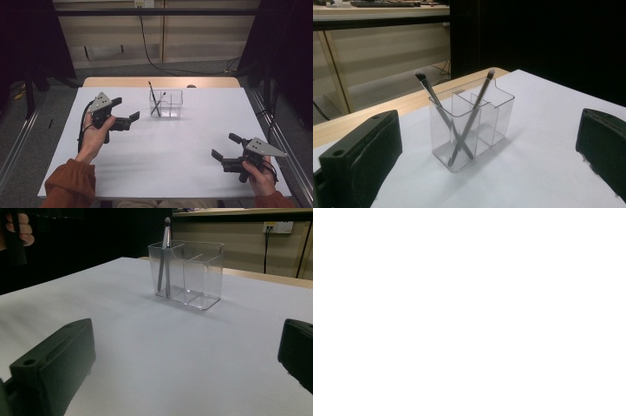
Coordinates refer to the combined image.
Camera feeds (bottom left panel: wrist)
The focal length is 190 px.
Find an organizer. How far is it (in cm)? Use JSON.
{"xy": [186, 273], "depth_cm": 31.3}
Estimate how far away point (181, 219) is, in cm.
164.2
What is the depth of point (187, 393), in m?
0.191
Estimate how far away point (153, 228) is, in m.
1.185
